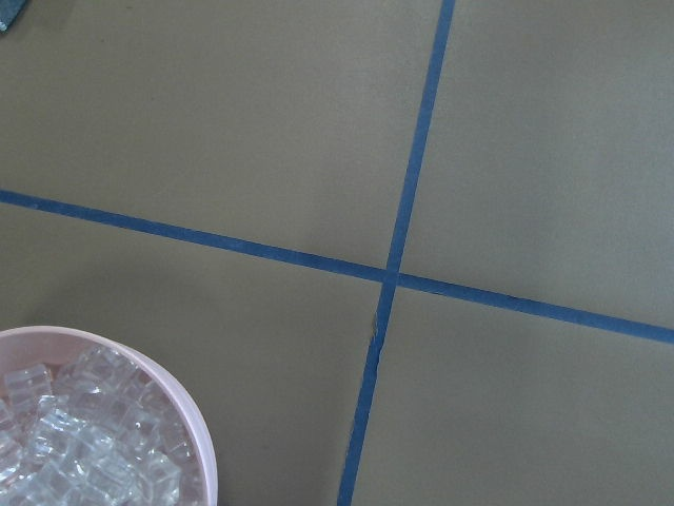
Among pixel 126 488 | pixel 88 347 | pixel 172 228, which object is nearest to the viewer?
pixel 126 488

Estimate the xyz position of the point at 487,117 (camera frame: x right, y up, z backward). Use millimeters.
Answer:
(115, 103, -376)

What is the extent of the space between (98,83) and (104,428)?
0.27 metres

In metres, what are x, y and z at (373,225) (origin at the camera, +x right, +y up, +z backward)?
(0.027, 0.020, -0.370)

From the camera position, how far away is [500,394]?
347mm

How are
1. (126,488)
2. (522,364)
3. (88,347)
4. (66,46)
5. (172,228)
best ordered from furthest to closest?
(66,46), (172,228), (522,364), (88,347), (126,488)

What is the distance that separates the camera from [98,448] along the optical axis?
0.30 m

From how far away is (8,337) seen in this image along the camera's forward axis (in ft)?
0.92

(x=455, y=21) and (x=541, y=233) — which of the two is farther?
(x=455, y=21)

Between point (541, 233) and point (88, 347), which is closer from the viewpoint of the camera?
point (88, 347)

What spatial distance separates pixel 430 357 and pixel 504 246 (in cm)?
9.9

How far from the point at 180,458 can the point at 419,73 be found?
1.065ft

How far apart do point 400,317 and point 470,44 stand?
22.2 cm

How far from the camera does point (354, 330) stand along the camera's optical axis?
1.181ft

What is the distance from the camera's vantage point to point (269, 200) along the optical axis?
379mm

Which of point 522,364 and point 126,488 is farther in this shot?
point 522,364

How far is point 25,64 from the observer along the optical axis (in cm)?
41.1

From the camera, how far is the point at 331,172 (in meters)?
0.38

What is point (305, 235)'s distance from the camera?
37.3 cm

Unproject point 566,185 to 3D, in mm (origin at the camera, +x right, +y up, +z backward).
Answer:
(171, 50, -365)

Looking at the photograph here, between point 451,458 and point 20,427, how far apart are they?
29.1 cm

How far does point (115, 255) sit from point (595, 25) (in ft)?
1.37

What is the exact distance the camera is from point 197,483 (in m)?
0.30
